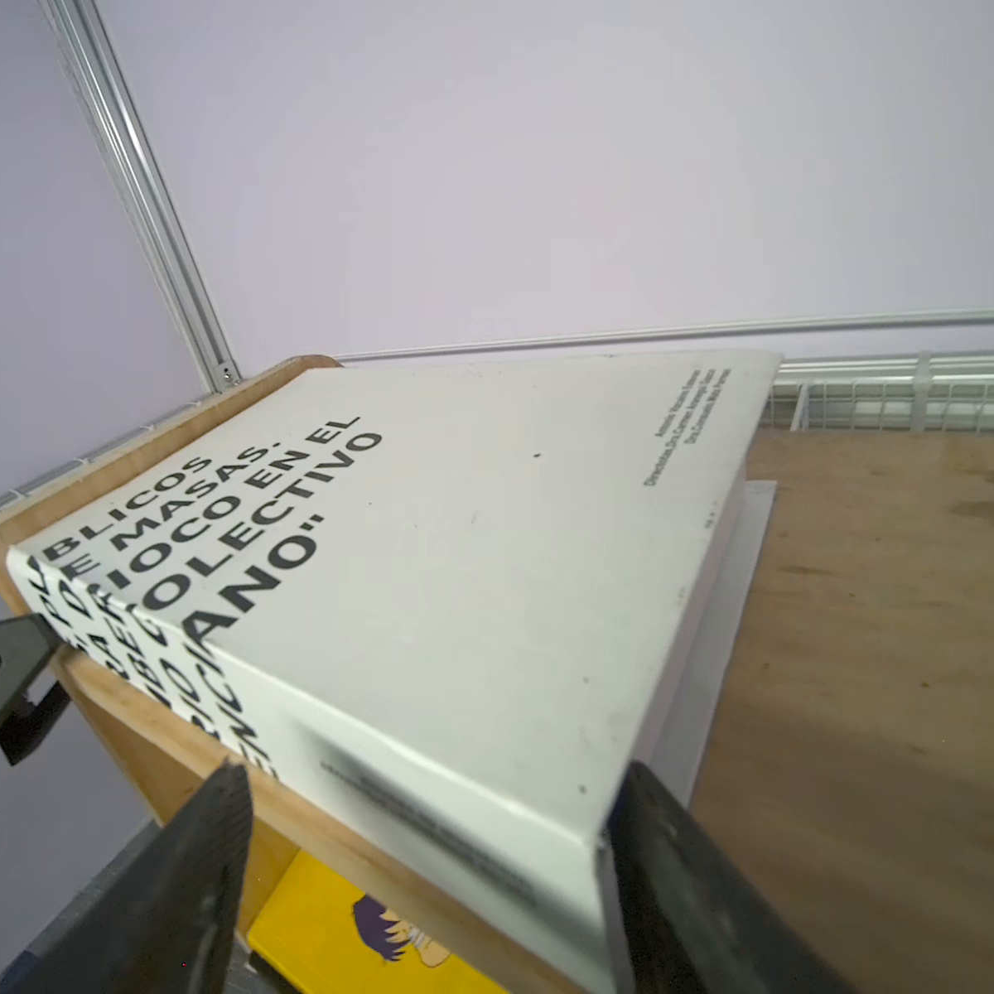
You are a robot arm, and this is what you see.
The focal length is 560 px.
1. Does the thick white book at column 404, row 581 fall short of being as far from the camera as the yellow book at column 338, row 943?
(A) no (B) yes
B
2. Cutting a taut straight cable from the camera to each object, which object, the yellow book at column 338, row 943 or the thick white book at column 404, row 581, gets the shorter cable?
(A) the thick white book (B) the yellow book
A
